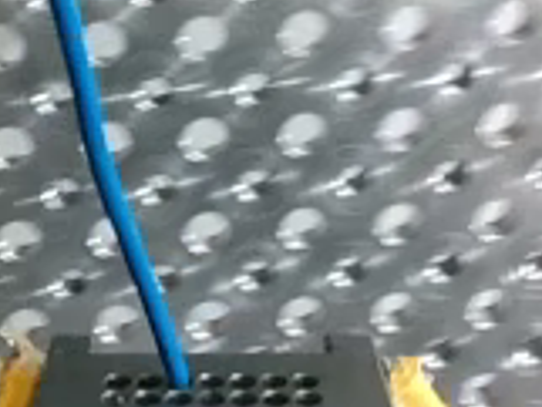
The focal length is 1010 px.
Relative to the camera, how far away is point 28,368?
0.411 ft

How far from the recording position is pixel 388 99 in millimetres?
206

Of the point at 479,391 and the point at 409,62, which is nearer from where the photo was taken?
the point at 409,62

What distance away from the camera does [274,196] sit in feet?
0.69

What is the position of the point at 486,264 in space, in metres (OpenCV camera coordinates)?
(0.045, 0.013, 0.218)

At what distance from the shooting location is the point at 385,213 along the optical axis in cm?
21.3

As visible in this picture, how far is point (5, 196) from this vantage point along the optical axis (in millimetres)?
206

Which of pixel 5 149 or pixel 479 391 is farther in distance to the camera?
pixel 479 391

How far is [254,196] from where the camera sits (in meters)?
0.21

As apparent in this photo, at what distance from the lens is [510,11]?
0.663ft

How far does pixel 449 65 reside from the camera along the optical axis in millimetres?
204

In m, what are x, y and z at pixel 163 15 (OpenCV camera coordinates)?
(-0.021, -0.037, 0.198)

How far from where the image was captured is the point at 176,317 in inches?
8.55

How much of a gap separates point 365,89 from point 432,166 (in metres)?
0.02

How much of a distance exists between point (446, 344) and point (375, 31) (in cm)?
7.1

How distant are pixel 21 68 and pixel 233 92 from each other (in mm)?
42

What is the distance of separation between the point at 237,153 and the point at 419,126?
37mm

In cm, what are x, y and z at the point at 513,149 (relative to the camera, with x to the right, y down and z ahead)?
(4.9, -1.1, 21.0)

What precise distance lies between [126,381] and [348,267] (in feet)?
0.34
